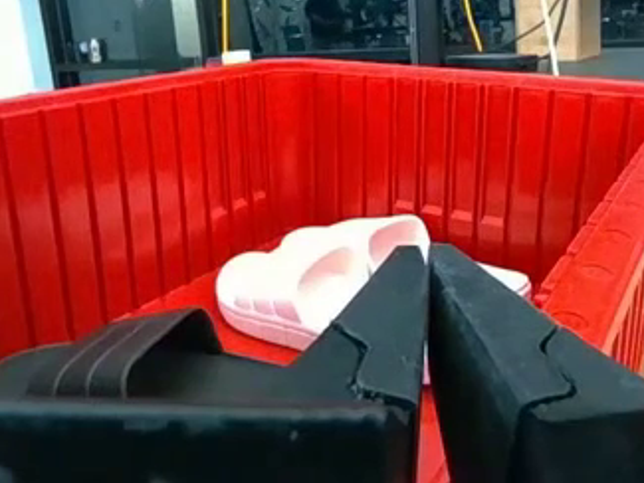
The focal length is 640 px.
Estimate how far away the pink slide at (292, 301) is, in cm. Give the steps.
Physical span ≈ 8.4 cm
Endpoints: (290, 249), (295, 346)
Span in pixels = √((295 − 290)² + (346 − 249)²) = 97 px
Distance from the camera = focal length × physical span ÷ span in pixels = 640 × 8.4 ÷ 97 = 55.4 cm
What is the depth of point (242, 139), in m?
0.678
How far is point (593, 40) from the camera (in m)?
1.456
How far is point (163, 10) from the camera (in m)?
5.359
